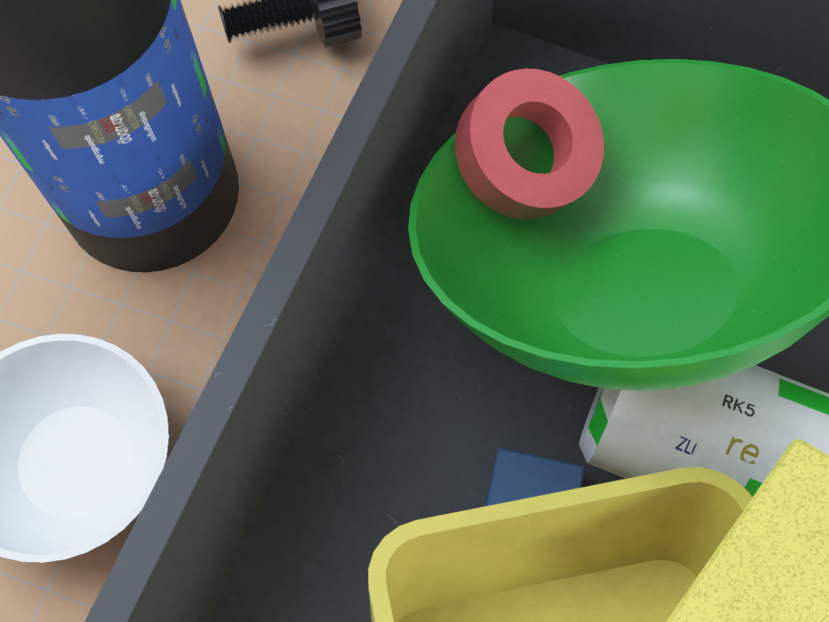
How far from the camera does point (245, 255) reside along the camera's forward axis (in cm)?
52.1

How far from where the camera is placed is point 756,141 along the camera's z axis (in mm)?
458

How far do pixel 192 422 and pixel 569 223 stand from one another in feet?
0.662

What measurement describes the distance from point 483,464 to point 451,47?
191mm

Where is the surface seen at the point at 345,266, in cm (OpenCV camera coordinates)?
(-2.9, -1.9, 45.2)

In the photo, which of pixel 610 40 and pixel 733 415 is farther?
pixel 610 40

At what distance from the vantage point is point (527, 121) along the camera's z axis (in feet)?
1.569

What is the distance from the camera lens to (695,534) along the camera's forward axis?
0.422m

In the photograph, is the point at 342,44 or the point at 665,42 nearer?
the point at 665,42

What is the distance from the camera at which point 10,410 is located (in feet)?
1.573

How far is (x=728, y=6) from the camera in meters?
0.483

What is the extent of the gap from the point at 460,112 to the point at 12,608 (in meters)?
0.315

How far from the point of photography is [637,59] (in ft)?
1.782

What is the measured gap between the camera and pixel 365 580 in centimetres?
46.3

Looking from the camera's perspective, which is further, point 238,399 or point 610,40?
point 610,40

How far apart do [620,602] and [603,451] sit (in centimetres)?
6.2

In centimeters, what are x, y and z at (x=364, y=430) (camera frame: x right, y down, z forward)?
(-2.3, 5.4, 48.6)
